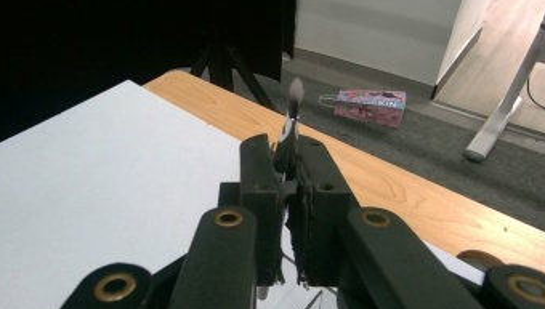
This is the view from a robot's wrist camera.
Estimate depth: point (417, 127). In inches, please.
Point (417, 127) sits about 60.7 inches away.

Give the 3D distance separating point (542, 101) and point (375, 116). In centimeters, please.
Approximately 80.8 centimeters.

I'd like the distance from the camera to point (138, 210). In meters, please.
Somewhere near 0.363 meters.

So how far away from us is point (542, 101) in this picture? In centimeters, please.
Close to 168.1 centimeters.

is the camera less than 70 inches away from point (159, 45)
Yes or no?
yes

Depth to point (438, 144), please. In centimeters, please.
About 145.5 centimeters from the camera.

